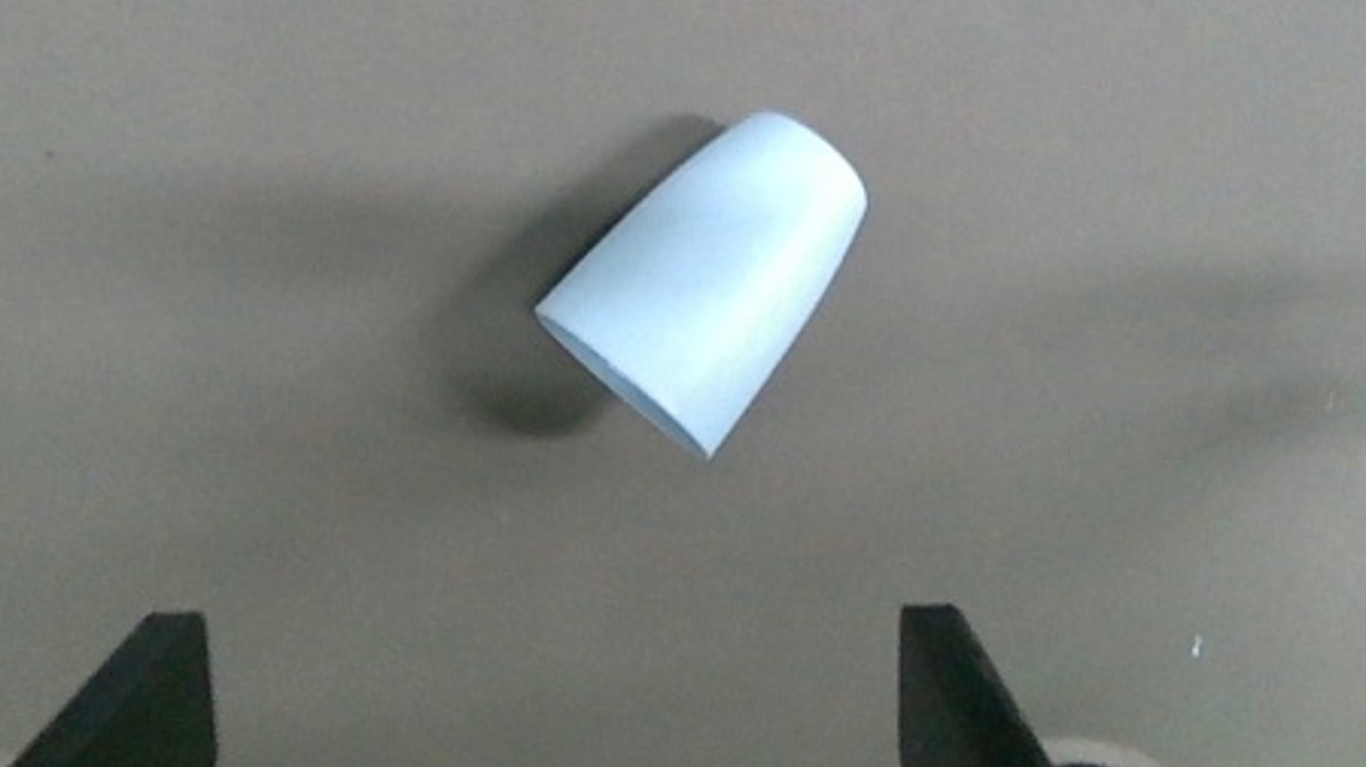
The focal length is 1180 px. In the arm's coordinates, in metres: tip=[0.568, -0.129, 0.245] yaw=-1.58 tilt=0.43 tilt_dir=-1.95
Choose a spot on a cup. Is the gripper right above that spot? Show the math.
Cup: pixel (701, 281)
Spot straight below the gripper: (307, 271)
Error right in the image ≈ 0.113 m
Error up in the image ≈ -0.003 m
Image right, in the arm's axes = (cos(yaw), sin(yaw)) = (cos(-1.58), sin(-1.58)) = (-0.009, -1.000)
Image up, in the arm's axes = (-sin(yaw), cos(yaw)) = (1.000, -0.009)
Move = error right · image right + error up · image up = 0.113 · (-0.009, -1.000) + (-0.003) · (1.000, -0.009) = (-0.004, -0.113) m
New position = tip + move = (0.568, -0.129) + (-0.004, -0.113) = (0.564, -0.242) m
Length of the move = √((-0.004)² + (-0.113)²) = 0.113 m
Lined up (within 0.02 m)? 0.113 ≥ 0.02, so no
